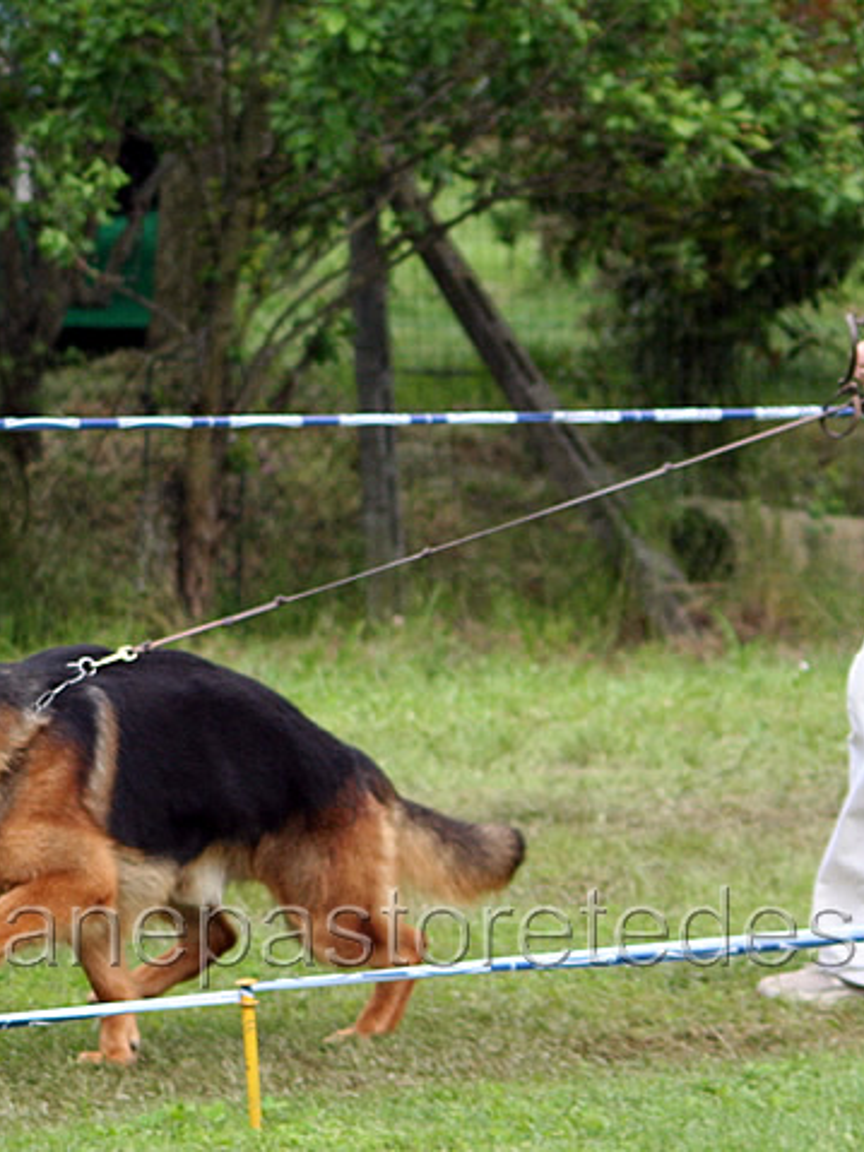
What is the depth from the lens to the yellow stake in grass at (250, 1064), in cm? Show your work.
Edge pixels: (246, 978), (257, 1130)
Physical size across the line of sight ≈ 29.0 cm
Size in the image = √((257 − 246)² + (1130 − 978)²) = 152 px
Focal length ≈ 4120 px
Depth = focal length × physical size / size in the image = 4120 × 29.0 / 152 = 786.1 cm
